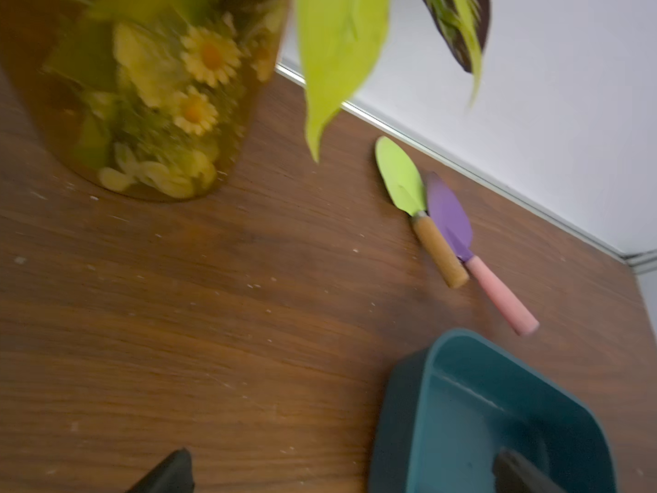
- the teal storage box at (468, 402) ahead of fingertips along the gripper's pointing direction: 0.165 m
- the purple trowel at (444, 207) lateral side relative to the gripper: Right
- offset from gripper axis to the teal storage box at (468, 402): 0.131 m right, 0.154 m down
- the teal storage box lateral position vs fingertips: 0.131 m right
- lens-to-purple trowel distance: 0.389 m
